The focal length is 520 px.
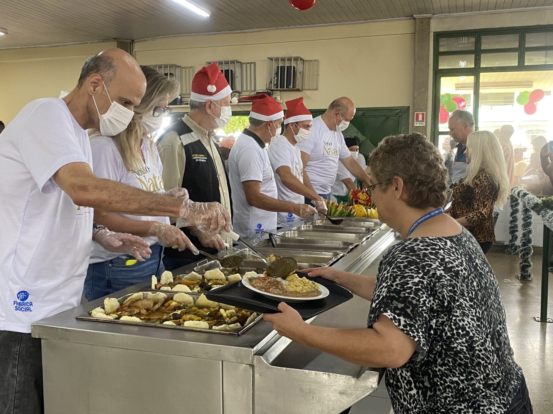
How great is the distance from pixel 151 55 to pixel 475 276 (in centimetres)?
1015

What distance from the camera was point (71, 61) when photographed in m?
10.9

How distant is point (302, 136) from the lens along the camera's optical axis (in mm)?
4478

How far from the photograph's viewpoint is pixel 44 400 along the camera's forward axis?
1.43 meters

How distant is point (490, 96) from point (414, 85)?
1261 millimetres

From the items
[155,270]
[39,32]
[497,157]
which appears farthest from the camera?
[39,32]

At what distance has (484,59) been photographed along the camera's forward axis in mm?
8533

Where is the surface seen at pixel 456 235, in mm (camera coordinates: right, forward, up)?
(465, 1344, -74)

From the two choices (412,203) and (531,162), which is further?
(531,162)

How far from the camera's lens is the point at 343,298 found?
159cm

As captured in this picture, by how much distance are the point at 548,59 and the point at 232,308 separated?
334 inches

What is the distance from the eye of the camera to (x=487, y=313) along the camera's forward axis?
1.30 metres

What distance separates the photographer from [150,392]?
1322mm

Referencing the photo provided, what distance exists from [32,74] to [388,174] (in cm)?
1174

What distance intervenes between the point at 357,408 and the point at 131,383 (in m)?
0.66

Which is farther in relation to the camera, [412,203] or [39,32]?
[39,32]

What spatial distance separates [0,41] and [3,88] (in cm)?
120

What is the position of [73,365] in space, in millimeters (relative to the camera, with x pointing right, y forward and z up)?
(-547, 1392, -427)

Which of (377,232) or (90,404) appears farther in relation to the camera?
(377,232)

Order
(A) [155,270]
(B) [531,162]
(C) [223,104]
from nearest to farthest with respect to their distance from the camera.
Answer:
(A) [155,270], (C) [223,104], (B) [531,162]

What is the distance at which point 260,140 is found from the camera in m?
3.41

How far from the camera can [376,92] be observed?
9157 millimetres

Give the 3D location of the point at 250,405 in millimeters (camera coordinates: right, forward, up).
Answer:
(-64, 1252, -479)
